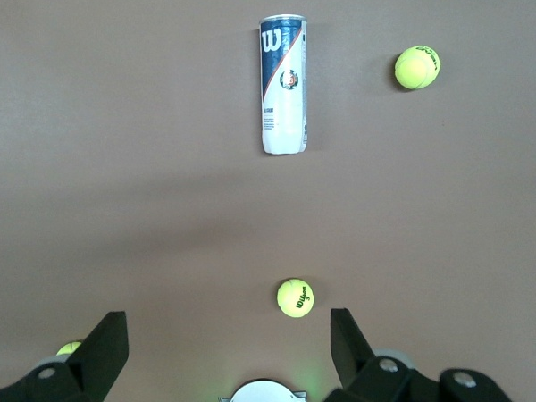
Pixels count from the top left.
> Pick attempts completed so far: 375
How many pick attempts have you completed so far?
I have completed 375 pick attempts so far.
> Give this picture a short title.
Tennis gear below the gripper
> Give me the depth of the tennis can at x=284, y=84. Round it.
54 centimetres
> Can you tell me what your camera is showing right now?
A white and blue can and some yellow-green tennis balls are on a plain brownish-grey surface, with dark gripper fingers at the bottom edge.
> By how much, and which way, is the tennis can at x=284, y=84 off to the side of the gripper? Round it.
6 centimetres right
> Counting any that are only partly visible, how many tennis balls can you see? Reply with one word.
Three
